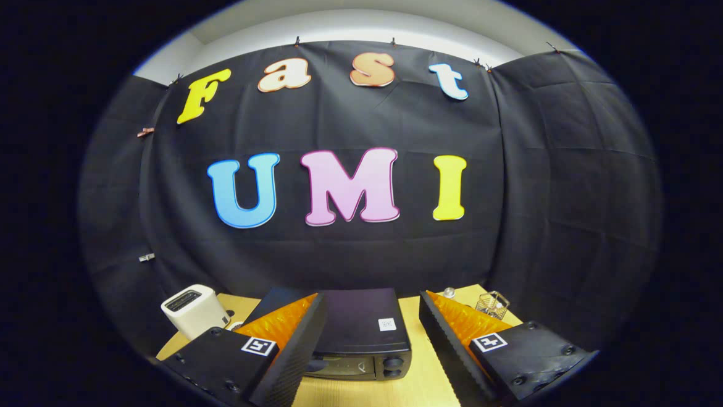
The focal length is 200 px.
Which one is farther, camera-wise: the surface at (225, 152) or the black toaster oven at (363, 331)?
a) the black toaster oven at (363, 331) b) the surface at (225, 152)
b) the surface at (225, 152)
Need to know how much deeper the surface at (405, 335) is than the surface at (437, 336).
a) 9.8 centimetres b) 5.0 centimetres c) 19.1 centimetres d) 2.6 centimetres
c) 19.1 centimetres
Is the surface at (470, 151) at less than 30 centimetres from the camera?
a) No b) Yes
a) No
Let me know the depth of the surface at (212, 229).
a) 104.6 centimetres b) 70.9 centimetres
b) 70.9 centimetres
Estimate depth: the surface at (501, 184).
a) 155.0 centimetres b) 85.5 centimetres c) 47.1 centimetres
b) 85.5 centimetres
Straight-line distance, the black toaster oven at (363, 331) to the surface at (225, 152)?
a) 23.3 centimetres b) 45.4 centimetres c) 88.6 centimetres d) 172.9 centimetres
c) 88.6 centimetres
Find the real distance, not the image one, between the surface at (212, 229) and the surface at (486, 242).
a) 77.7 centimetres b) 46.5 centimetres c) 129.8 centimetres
c) 129.8 centimetres
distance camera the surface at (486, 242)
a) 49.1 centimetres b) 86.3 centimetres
b) 86.3 centimetres
